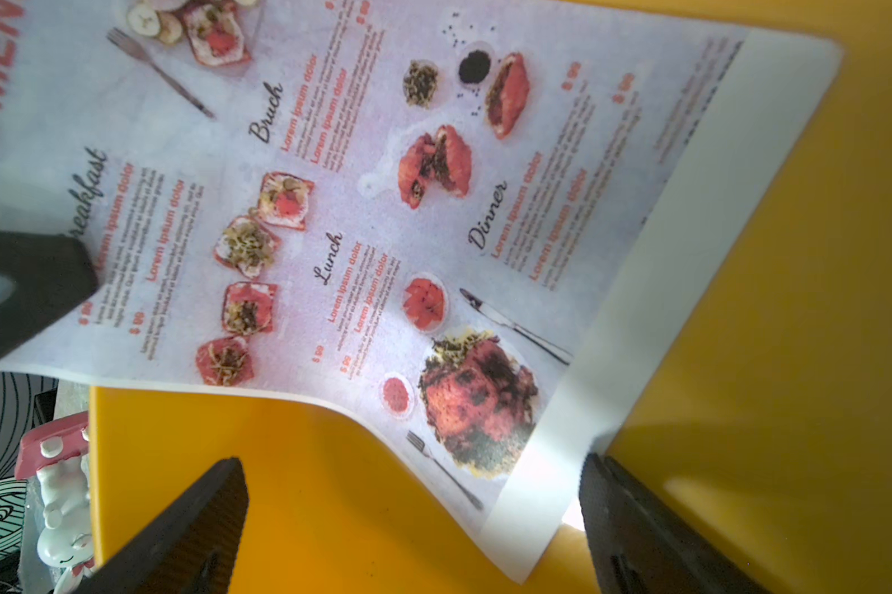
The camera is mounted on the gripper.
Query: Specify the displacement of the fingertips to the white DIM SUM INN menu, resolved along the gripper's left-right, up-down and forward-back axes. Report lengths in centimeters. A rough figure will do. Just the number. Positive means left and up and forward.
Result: (+0, +5, +6)
